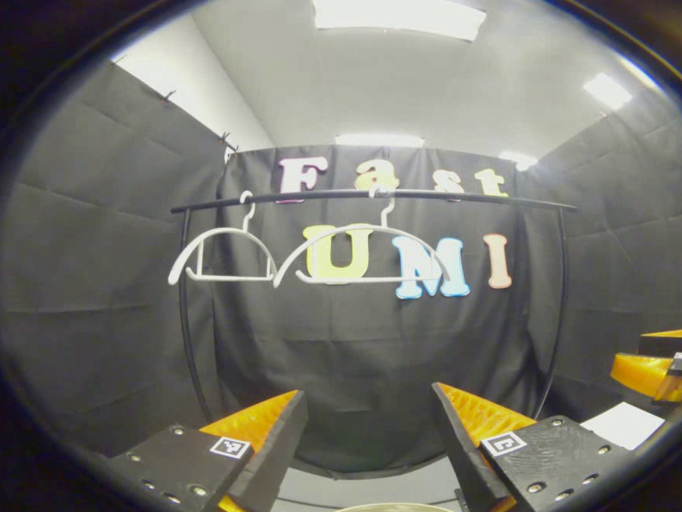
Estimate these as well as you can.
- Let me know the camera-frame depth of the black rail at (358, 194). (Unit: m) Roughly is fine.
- 0.47 m
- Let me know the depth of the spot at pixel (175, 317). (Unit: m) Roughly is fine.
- 0.93 m
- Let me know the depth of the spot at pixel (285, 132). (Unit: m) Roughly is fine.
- 2.77 m
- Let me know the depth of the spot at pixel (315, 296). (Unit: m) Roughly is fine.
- 1.06 m
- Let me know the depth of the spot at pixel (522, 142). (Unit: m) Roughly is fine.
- 2.10 m
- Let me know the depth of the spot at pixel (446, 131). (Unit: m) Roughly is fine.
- 2.41 m
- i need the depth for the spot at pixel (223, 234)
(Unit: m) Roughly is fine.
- 1.21 m
